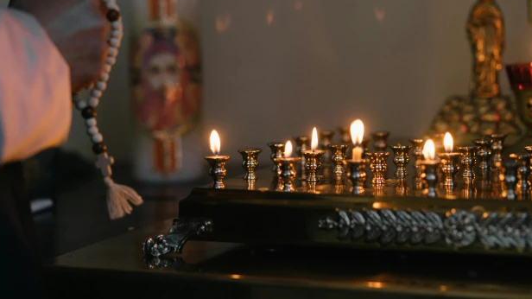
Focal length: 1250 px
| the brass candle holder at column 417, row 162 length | 47 mm |
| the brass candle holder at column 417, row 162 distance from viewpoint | 1105 mm |
